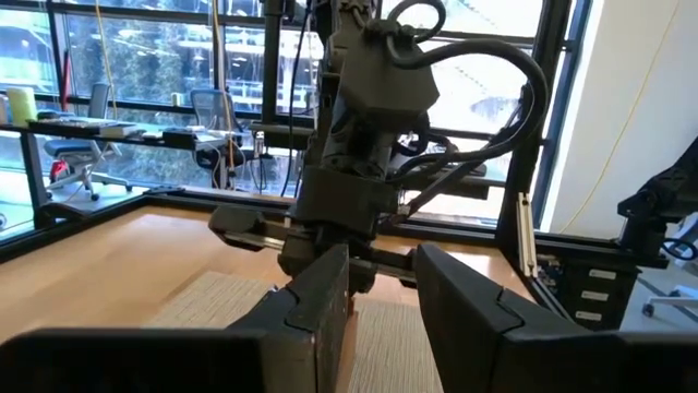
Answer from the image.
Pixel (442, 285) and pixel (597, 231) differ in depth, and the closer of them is pixel (442, 285).
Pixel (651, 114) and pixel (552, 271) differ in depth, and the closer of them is pixel (552, 271).
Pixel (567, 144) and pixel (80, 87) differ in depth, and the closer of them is pixel (567, 144).
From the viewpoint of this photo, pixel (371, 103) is 0.2 meters away.
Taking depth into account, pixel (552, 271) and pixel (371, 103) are 0.6 meters apart.
